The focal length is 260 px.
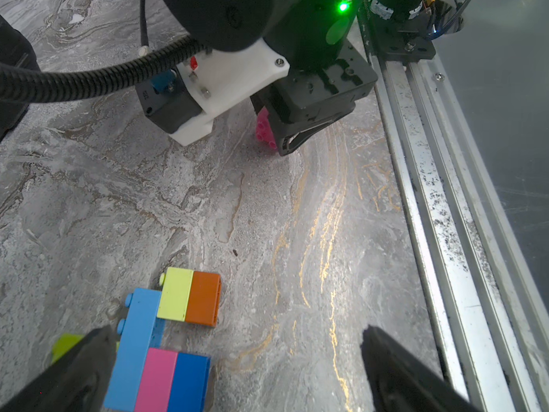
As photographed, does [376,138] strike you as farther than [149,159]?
Yes

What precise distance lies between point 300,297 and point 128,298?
128 millimetres

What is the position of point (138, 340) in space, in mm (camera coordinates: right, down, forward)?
(-86, 80, 161)

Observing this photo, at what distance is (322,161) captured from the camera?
10.79 inches

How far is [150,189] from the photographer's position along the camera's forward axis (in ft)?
0.763

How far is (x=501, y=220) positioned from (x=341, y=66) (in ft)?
0.672

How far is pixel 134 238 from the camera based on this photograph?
21.4 cm

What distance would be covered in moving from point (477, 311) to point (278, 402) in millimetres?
167

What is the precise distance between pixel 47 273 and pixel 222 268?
0.462ft

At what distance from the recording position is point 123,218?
0.218m

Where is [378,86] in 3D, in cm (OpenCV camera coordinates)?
(12.1, -13.4, 32.9)

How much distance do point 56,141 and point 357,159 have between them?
0.999ft

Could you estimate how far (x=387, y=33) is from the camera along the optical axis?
35.3cm

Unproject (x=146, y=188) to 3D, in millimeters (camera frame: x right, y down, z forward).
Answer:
(-120, -15, 232)

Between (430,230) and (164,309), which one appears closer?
(164,309)

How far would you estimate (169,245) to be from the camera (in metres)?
0.217

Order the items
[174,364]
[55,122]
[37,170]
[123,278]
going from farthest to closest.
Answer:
[55,122]
[37,170]
[123,278]
[174,364]

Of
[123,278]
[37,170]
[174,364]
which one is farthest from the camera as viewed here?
[37,170]

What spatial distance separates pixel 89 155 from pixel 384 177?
11.49 inches

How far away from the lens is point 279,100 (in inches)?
7.16

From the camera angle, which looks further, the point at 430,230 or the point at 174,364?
the point at 430,230

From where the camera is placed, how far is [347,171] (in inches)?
10.78

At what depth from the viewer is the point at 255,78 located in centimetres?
15.6
